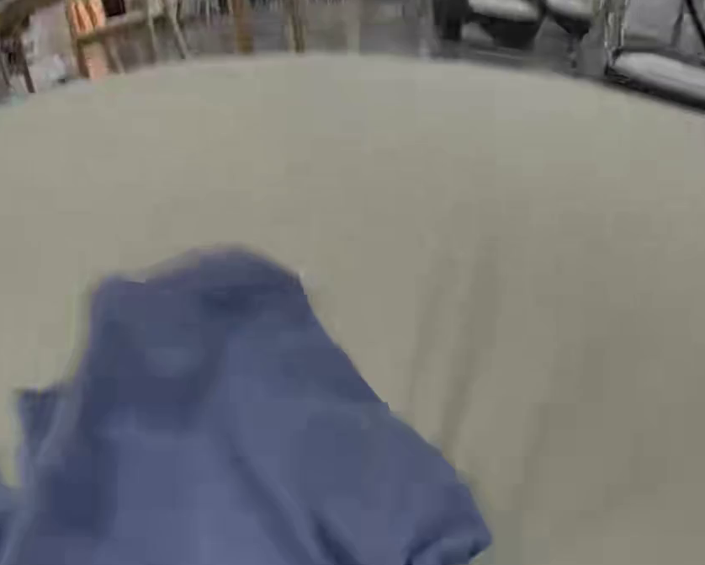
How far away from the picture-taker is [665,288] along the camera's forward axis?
212 mm

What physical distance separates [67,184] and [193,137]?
0.114 metres

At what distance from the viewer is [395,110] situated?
0.420 meters

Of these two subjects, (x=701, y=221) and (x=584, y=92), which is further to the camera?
(x=584, y=92)

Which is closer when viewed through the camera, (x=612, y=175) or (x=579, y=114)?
(x=612, y=175)

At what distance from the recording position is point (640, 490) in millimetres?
129

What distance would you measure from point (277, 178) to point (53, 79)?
4122mm

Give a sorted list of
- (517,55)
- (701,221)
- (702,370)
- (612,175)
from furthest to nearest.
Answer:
(517,55) > (612,175) > (701,221) > (702,370)

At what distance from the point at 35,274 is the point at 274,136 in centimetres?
20.7

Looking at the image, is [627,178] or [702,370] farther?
[627,178]

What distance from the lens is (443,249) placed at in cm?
23.8

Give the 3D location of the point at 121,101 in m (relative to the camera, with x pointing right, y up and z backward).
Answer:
(-0.302, 0.250, -0.571)

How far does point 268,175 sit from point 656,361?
25.5 centimetres

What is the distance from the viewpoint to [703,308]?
199 millimetres

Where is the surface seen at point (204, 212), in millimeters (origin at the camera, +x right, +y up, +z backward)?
(-90, 45, -285)

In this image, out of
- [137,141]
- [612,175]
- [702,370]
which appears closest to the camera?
[702,370]

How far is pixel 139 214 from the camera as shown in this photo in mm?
295

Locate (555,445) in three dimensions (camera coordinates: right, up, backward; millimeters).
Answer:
(69, -54, -145)

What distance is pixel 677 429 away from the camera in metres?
0.145

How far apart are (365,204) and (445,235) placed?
0.054m

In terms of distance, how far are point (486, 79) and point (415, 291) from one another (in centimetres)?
42.1

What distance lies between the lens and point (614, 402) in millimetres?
157

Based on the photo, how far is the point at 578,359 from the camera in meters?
0.175
